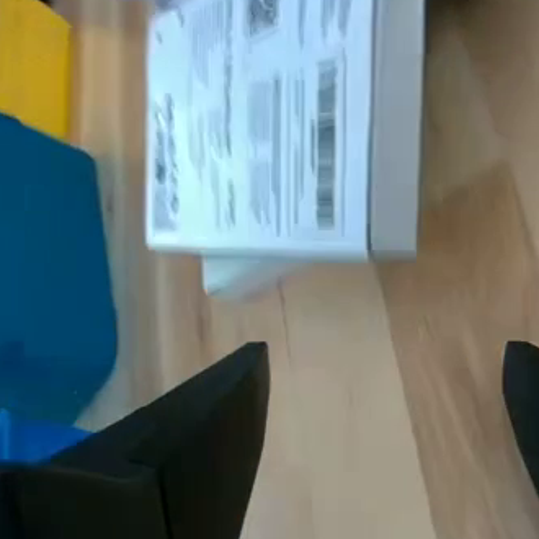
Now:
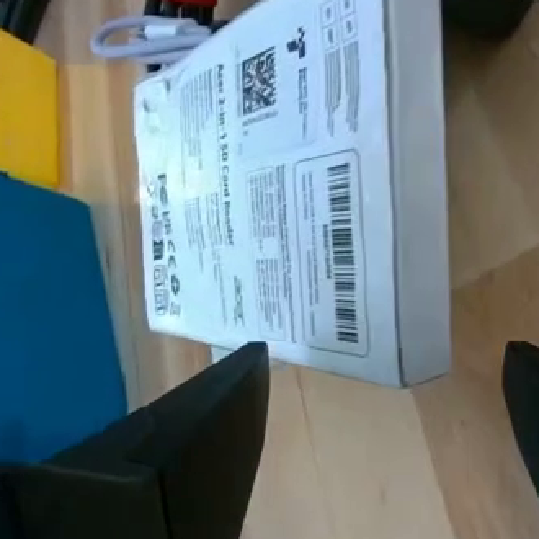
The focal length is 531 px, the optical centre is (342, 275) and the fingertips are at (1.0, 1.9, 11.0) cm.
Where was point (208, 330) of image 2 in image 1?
[201, 238]
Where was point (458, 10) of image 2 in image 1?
out of view
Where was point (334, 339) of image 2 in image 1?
[313, 224]
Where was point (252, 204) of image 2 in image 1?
[250, 114]
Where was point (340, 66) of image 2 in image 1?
out of view
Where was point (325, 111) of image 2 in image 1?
[320, 22]
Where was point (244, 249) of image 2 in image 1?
[240, 155]
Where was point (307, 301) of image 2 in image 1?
[293, 195]
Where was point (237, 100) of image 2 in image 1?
[244, 22]
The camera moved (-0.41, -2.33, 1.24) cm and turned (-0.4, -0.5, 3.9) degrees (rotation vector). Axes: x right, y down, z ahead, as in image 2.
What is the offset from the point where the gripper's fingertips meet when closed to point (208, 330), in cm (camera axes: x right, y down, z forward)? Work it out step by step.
Match in image 1: (201, 238)
Lens distortion: small
Corrected for the turn = (201, 238) rotated by (0.4, 0.5, -3.9) degrees = (204, 244)
Disparity in y = 244 - 330 = -86 px
Pixels from centre = 244 - 275 = -31 px
Depth = (focal length * move down - pixels from centre * move ahead) / disparity = (531 * (-2.33) - (-31) * 1.24) / (-86) = (-1237.23 - (-38.44)) / (-86) = -1198.79 / (-86) = 13.9 cm
Right of the camera = (x - centre x) * depth / focal length = (208 - 342) * 13.9 / 531 = -3.5 cm
Down from the camera = (y - centre y) * depth / focal length = (330 - 275) * 13.9 / 531 = 1.4 cm
From the fingertips = (right, down, depth) - fingertips = (-3.5, 1.4, 13.9) - (1.0, 1.9, 11.0) = (-4.5, -0.5, 2.9) cm
Would the fingertips close on that exact spot? no
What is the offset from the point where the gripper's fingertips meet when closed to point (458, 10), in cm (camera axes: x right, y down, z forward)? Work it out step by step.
Match in image 1: out of view, so can't triangulate
Depth: about 11.0 cm
Right of the camera = (x - centre x) * depth / focal length = (458 - 342) * 11.0 / 531 = 2.4 cm
Down from the camera = (y - centre y) * depth / focal length = (10 - 275) * 11.0 / 531 = -5.5 cm
From the fingertips = (right, down, depth) - fingertips = (2.4, -5.5, 11.0) - (1.0, 1.9, 11.0) = (1.4, -7.4, 0.0) cm
Would the fingertips close on that exact spot? no
